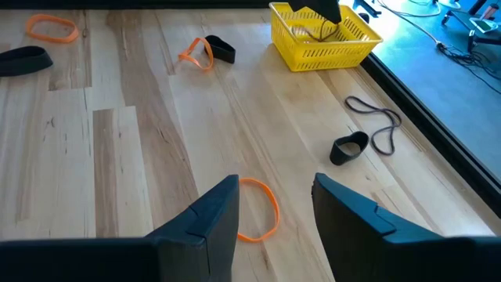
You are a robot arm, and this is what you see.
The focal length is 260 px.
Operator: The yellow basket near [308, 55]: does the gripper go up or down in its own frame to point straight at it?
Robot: up
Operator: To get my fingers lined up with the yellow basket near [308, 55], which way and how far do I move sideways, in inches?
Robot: right 2.5
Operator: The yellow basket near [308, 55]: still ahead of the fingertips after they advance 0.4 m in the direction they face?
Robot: No
